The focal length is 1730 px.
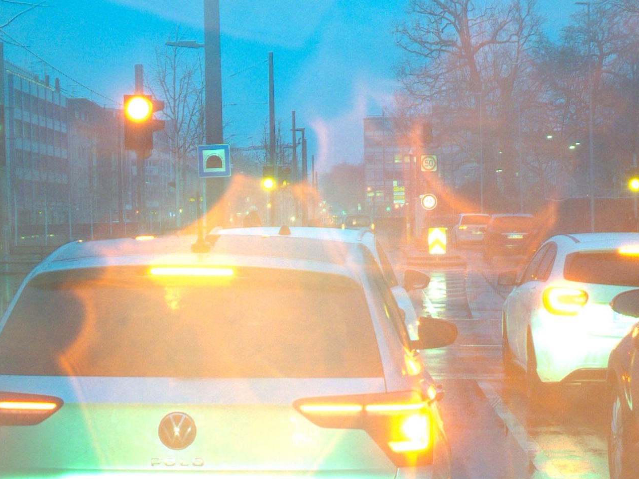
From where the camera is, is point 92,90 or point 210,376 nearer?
point 210,376

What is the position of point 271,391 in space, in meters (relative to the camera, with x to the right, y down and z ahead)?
(-0.14, 0.45, 5.19)

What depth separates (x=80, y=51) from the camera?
3148 centimetres

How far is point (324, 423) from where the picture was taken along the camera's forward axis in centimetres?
520

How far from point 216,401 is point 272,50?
26.8 m

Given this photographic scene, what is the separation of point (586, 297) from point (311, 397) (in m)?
8.79

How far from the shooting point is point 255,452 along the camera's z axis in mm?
5171

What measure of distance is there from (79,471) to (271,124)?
88.0 feet

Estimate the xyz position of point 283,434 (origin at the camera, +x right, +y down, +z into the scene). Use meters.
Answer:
(-0.11, 0.58, 5.16)

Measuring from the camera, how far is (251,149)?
3185 cm

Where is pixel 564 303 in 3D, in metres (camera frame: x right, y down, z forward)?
(1.96, 0.51, 13.82)

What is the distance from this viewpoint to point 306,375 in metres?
5.21

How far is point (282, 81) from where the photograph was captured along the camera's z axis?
104 feet

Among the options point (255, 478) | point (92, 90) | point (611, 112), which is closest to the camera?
point (255, 478)

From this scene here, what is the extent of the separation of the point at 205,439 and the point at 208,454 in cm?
4

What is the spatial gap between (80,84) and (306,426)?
88.4ft

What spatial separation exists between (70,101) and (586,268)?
19126mm

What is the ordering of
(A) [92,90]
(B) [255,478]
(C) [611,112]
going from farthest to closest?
(A) [92,90]
(C) [611,112]
(B) [255,478]

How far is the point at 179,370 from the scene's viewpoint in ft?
17.0

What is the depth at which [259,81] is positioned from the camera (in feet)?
104

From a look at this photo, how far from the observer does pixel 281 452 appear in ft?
17.0

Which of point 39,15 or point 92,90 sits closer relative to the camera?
point 39,15
